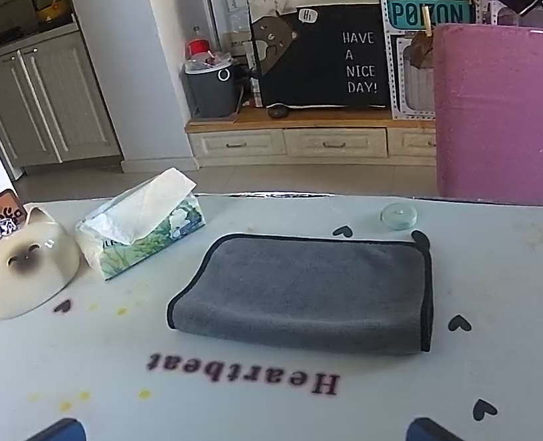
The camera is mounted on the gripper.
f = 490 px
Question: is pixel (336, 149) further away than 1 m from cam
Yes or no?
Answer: Yes.

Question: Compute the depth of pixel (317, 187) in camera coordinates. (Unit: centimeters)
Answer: About 220.7 cm.

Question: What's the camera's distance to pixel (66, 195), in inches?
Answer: I'd say 104.7 in.

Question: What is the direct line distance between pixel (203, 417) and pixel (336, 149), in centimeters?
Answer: About 194.7 cm.

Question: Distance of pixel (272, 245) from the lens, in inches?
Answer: Close to 26.3 in.

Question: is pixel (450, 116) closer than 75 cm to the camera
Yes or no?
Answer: No.

